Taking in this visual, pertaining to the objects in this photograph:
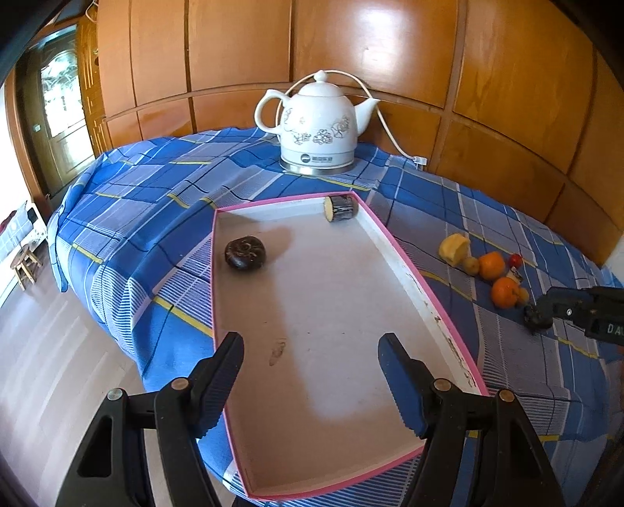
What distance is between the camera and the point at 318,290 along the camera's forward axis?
234 mm

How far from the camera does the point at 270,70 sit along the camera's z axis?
18.03 inches

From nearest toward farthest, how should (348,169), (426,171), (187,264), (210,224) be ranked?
(187,264) < (210,224) < (348,169) < (426,171)

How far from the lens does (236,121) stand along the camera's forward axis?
0.610 meters

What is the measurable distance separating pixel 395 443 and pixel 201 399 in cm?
15.0

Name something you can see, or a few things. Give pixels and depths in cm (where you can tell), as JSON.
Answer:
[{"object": "pink-rimmed white rectangular tray", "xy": [413, 273], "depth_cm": 22.1}, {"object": "wooden panelled wall", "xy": [390, 58]}]

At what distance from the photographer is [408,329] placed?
206 millimetres

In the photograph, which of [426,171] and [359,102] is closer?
[359,102]

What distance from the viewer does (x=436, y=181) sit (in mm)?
448

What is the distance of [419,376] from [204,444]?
0.588 ft

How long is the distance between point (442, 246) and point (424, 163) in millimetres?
312

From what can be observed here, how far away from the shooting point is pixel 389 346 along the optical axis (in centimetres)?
10.1

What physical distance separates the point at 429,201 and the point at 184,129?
0.838m

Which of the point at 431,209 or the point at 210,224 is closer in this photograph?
the point at 210,224

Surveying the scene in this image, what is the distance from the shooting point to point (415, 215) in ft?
1.120

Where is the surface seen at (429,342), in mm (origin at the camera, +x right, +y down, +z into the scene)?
(112, 65, 196)

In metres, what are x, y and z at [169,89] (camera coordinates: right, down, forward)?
(-0.501, -0.652, 0.559)

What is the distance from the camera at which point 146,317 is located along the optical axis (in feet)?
0.675
